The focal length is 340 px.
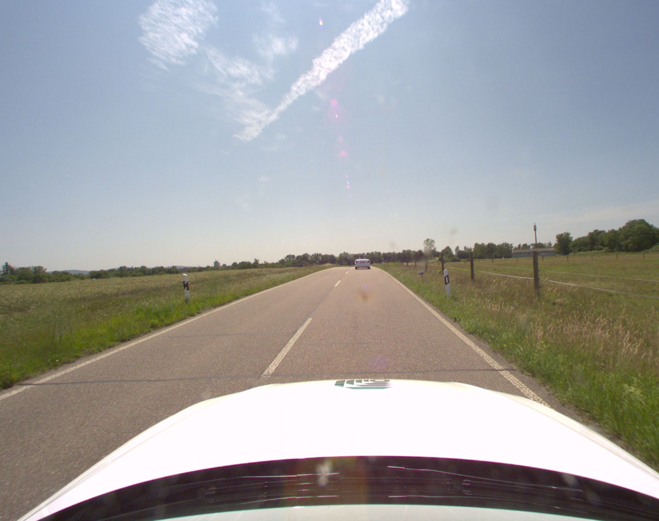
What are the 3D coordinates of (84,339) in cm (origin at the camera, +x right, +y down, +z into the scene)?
(-438, 140, 653)

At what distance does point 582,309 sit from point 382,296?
20.1 ft

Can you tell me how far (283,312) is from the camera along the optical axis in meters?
8.98

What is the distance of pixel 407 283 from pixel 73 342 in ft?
40.6

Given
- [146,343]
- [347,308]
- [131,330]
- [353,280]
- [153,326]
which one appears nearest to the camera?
[146,343]

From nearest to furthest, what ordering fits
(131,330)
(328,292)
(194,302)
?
(131,330)
(194,302)
(328,292)

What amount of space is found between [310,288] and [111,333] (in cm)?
900

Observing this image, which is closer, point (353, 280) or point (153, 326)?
point (153, 326)

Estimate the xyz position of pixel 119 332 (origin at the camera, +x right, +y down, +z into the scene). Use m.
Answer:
(-4.09, 1.39, 7.05)

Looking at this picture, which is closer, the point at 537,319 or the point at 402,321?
the point at 537,319

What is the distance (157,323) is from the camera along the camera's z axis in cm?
802

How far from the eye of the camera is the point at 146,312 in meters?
8.68

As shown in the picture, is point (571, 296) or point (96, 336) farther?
point (571, 296)

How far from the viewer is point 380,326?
6845mm

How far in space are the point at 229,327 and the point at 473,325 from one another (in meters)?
5.00

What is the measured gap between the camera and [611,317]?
5403mm

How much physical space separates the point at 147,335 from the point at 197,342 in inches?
60.4

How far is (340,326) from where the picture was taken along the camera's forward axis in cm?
697

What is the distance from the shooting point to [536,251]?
8.35 metres

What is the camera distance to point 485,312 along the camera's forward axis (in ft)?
22.3

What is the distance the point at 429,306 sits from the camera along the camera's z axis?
362 inches

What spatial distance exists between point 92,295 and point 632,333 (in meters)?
18.5

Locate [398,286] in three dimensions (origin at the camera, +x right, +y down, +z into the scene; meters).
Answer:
(3.06, 1.15, 14.66)
